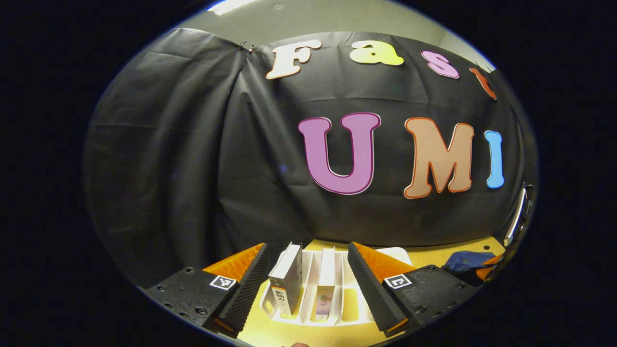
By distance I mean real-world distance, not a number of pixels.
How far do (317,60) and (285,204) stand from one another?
0.76 meters

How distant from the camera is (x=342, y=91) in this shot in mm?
486

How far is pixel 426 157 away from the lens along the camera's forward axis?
0.39 metres

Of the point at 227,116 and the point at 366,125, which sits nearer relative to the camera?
the point at 366,125

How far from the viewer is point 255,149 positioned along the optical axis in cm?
62.5

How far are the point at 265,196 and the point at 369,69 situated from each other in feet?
2.45

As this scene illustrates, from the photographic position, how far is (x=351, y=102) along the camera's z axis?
0.48 meters

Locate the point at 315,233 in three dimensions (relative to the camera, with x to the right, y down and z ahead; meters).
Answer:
(0.033, 0.310, 0.682)

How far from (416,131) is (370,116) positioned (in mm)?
161

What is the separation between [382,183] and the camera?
1.546 feet

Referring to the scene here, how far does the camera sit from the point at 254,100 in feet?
1.96

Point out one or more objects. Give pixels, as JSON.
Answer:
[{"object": "table", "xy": [429, 258]}, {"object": "rack", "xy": [337, 308]}]

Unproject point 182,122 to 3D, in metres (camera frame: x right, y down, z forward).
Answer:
(-0.479, -0.231, 0.411)

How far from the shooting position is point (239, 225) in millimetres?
601

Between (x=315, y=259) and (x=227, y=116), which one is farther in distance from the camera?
(x=227, y=116)

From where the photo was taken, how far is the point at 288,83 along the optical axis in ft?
1.85

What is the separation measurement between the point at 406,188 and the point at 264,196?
1.817ft
